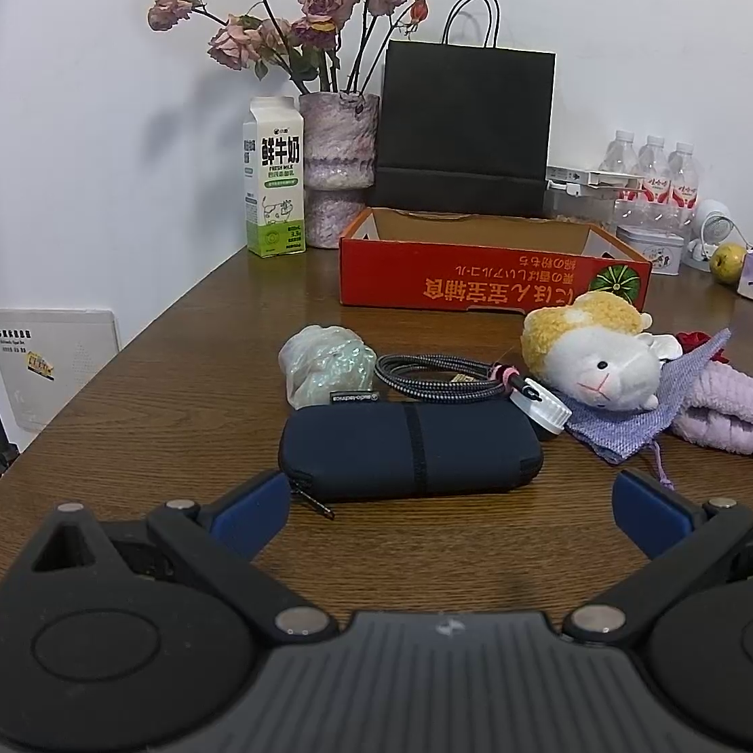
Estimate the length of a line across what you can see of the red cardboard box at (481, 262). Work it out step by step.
True size ~ 32.2 cm
Edge pixels: (340, 255), (650, 272)
Apparent size = sqrt((650 - 340)**2 + (272 - 255)**2) = 310 px
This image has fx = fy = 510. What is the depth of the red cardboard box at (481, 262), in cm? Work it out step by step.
Depth = focal length * true size / apparent size = 510 * 32.2 / 310 = 53.0 cm
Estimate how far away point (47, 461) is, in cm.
23.8
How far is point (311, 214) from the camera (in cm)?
73.7
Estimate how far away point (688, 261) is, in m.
0.871
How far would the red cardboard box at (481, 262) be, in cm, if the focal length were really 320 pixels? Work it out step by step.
Depth = focal length * true size / apparent size = 320 * 32.2 / 310 = 33.2 cm
